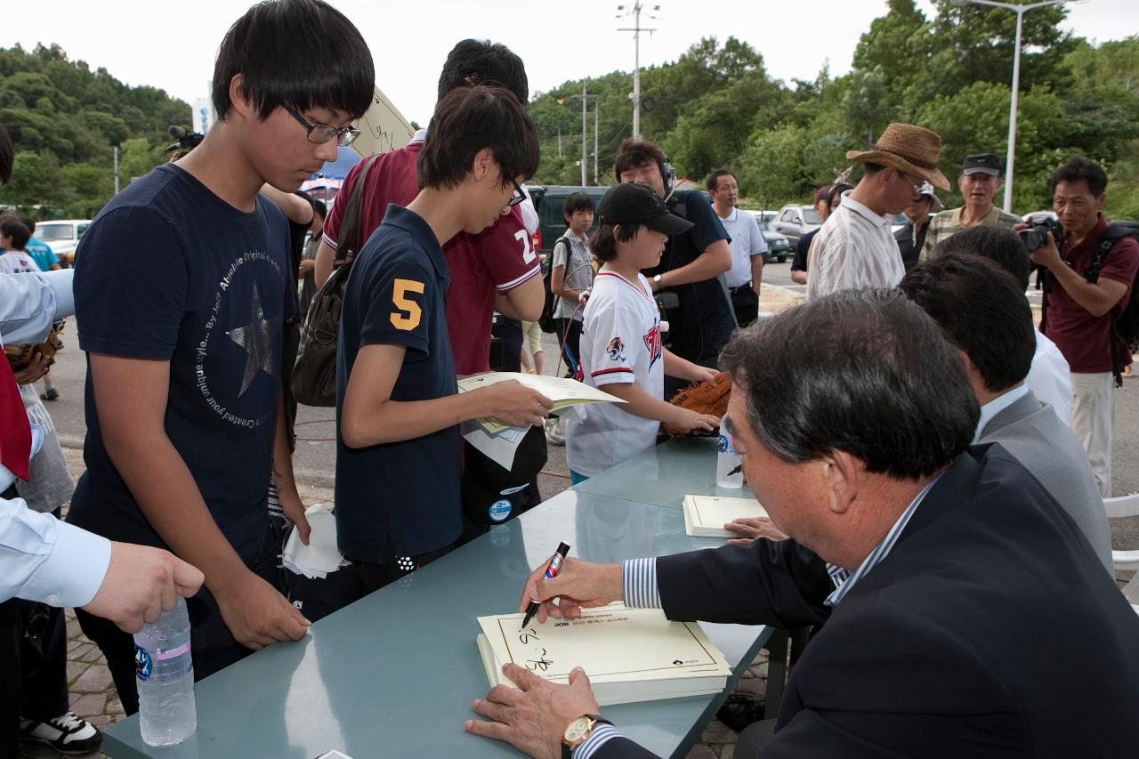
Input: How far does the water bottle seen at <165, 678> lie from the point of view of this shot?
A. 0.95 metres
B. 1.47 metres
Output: B
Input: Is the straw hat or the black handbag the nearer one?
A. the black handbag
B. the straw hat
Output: A
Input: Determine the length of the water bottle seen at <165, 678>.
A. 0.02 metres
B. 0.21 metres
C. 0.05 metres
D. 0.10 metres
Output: B
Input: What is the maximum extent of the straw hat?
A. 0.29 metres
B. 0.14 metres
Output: A
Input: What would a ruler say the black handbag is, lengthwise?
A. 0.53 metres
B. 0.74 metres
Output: A
